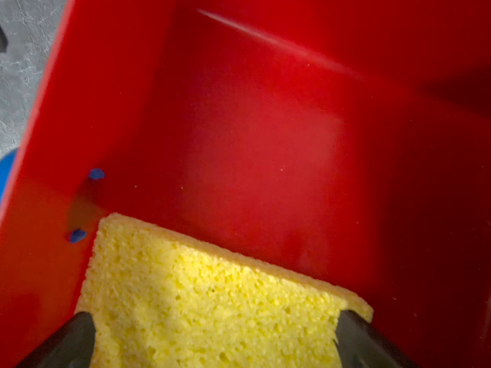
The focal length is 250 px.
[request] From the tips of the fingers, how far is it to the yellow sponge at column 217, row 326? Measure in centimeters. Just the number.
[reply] 1.9
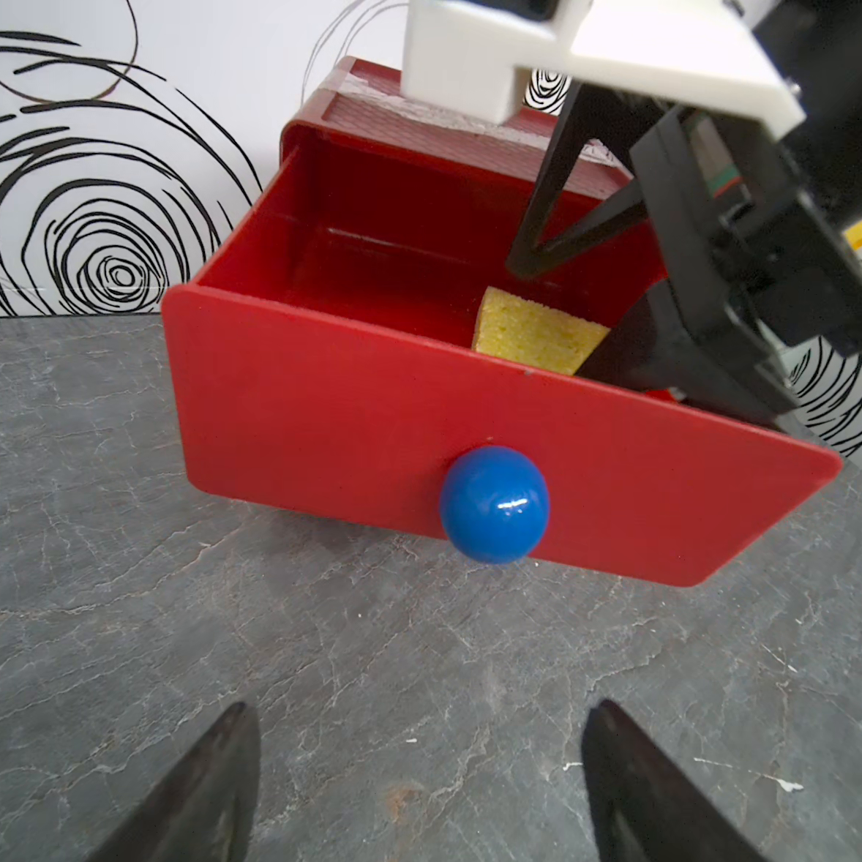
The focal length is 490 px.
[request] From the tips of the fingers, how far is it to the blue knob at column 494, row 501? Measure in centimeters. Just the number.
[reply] 5.3
